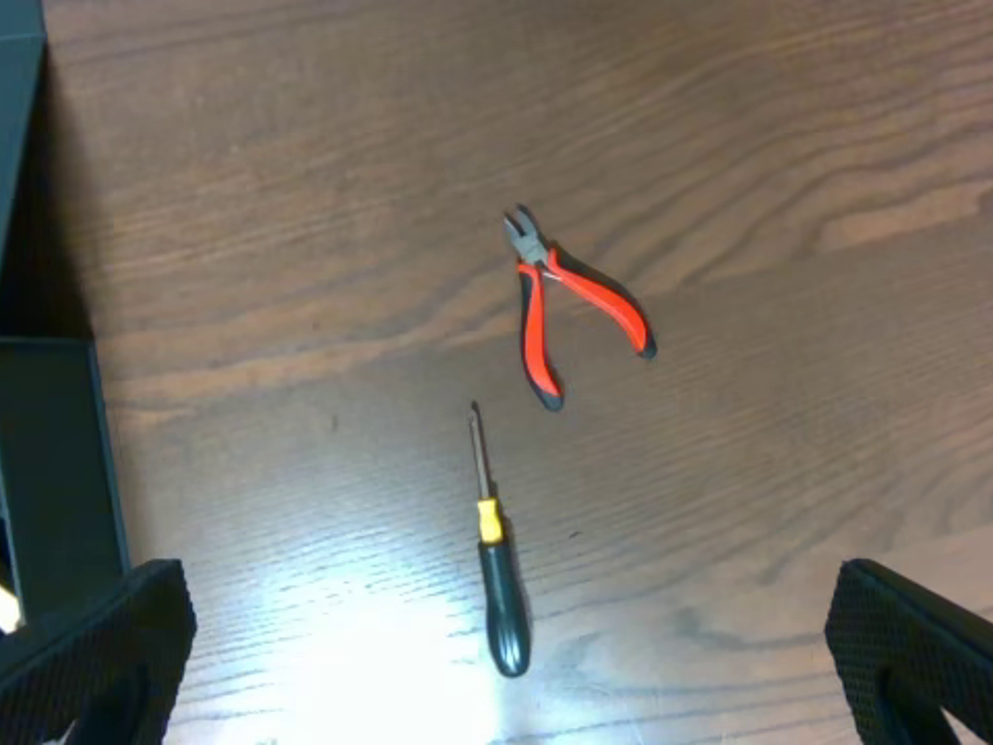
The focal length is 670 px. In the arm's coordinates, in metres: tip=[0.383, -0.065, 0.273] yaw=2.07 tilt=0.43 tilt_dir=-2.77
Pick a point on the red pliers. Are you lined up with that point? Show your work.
Red pliers: at (545, 261)
Going straight down, the gripper lands at: (479, 431)
Error right in the picture ≈ 0.035 m
Error up in the picture ≈ 0.094 m
Picture right, in the arm's axes = (cos(yaw), sin(yaw)) = (cos(2.07), sin(2.07)) = (-0.479, 0.878)
Picture up, in the arm's axes = (-sin(yaw), cos(yaw)) = (-0.878, -0.479)
Move = error right · picture right + error up · picture up = 0.035 · (-0.479, 0.878) + 0.094 · (-0.878, -0.479) = (-0.099, -0.014) m
New position = tip + move = (0.383, -0.065) + (-0.099, -0.014) = (0.284, -0.079) m
Distance to move = √((-0.099)² + (-0.014)²) = 0.100 m
Lined up (within 0.02 m)? 0.100 ≥ 0.02, so no
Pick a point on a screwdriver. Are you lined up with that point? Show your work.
Screwdriver: at (507, 617)
Going straight down, the gripper lands at: (479, 431)
Error right in the picture ≈ 0.016 m
Error up in the picture ≈ -0.101 m
Picture right, in the arm's axes = (cos(yaw), sin(yaw)) = (cos(2.07), sin(2.07)) = (-0.479, 0.878)
Picture up, in the arm's axes = (-sin(yaw), cos(yaw)) = (-0.878, -0.479)
Move = error right · picture right + error up · picture up = 0.016 · (-0.479, 0.878) + (-0.101) · (-0.878, -0.479) = (0.081, 0.062) m
New position = tip + move = (0.383, -0.065) + (0.081, 0.062) = (0.464, -0.003) m
Distance to move = √(0.081² + 0.062²) = 0.102 m
Lined up (within 0.02 m)? 0.102 ≥ 0.02, so no
